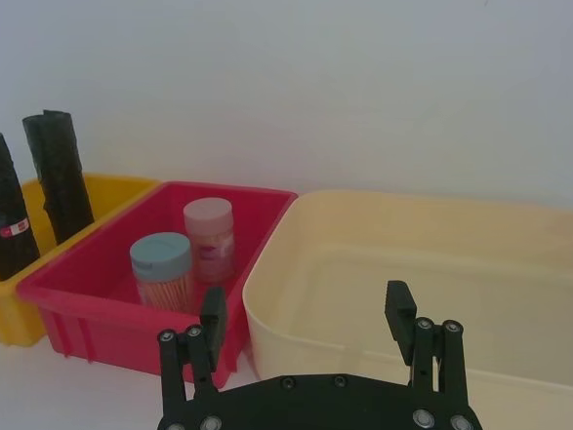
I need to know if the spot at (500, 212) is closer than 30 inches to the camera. yep
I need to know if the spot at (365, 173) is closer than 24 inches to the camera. yep
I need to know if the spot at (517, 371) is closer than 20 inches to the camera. yep
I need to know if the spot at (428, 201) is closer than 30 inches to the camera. yep
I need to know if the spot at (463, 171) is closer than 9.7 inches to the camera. nope
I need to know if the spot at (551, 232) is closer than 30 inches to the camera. yep
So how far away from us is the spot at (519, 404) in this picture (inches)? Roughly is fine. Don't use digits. eight inches
